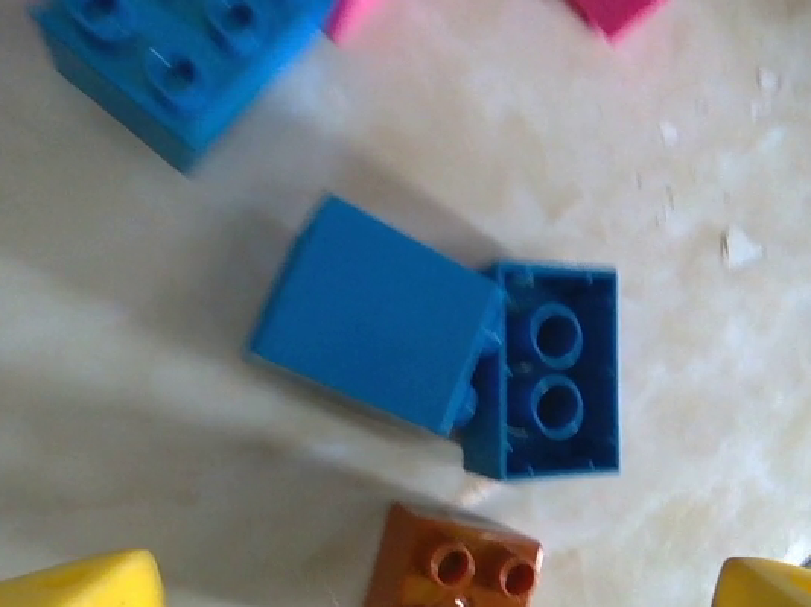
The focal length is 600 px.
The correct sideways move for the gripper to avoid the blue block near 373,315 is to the right.
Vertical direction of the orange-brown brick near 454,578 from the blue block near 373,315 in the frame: down
